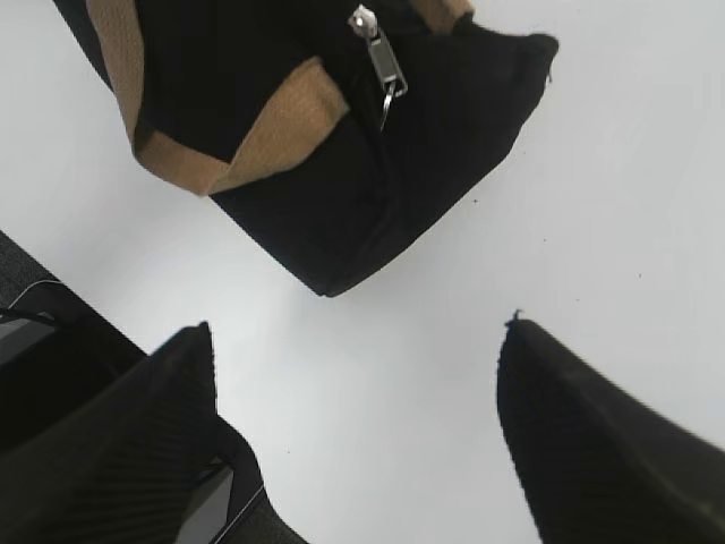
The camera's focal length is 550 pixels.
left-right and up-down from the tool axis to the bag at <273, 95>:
left 3 centimetres, then up 4 centimetres
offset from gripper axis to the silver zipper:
right 0 centimetres, then up 7 centimetres
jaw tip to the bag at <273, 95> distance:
13 centimetres
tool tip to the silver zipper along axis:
11 centimetres
